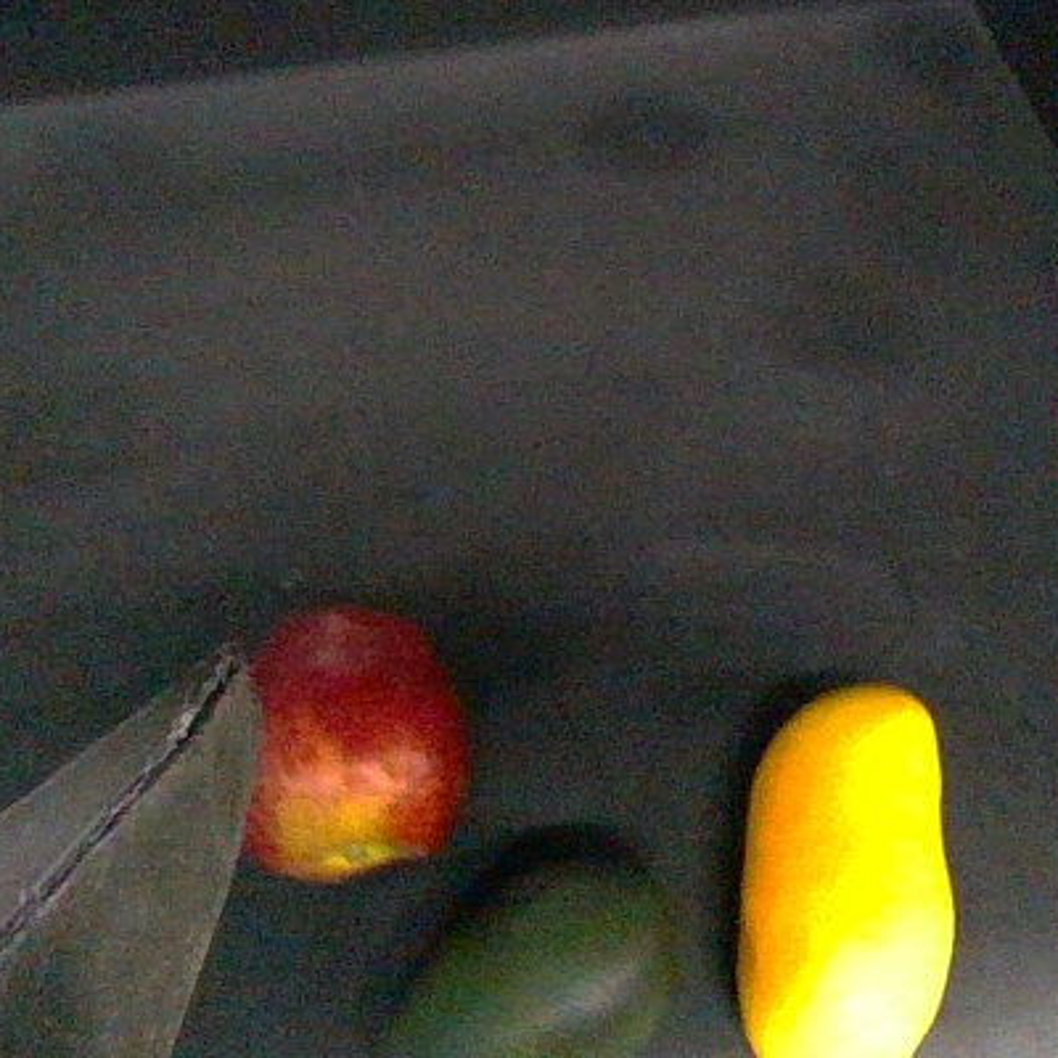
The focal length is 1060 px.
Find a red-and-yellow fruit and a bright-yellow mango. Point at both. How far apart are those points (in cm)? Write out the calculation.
Red-and-yellow fruit: pixel (353, 741), depth ≈ 30.9 cm
Bright-yellow mango: pixel (847, 876), depth ≈ 30.9 cm
Gap in the image plane ≈ 15.1 cm
Depth gap = 30.9 − 30.9 = 0.0 cm
Distance = √(gap in the image plane² + depth gap²) = √(15.1² + 0.0²) = 15.1 cm
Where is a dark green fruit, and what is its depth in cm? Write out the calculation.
Pixel: (532, 969)
Edges: (435, 960), (675, 960)
Apparent size = 675 − 435 = 240 px
Actual size ≈ 7.1 cm
Distance = focal length × actual size / apparent size = 1060 × 7.1 / 240 = 31.4 cm
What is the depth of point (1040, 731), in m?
0.380
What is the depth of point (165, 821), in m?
0.081
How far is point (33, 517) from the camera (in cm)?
43.4
